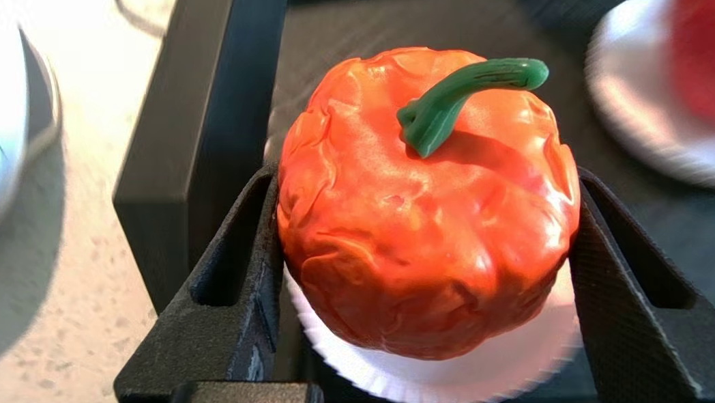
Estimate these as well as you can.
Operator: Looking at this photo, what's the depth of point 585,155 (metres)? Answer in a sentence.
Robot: Seen from the camera, point 585,155 lies at a depth of 0.190 m.
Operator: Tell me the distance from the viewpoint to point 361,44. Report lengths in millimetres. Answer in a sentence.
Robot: The distance between the lens and point 361,44 is 239 mm.
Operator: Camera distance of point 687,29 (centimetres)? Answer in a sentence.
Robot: The distance from the camera to point 687,29 is 14.9 cm.
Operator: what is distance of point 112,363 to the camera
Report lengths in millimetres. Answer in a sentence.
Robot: From the lens, point 112,363 is about 171 mm away.
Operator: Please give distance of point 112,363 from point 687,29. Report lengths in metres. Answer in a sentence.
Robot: Point 112,363 and point 687,29 sit about 0.244 m from each other.
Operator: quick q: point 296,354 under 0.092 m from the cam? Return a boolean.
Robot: false
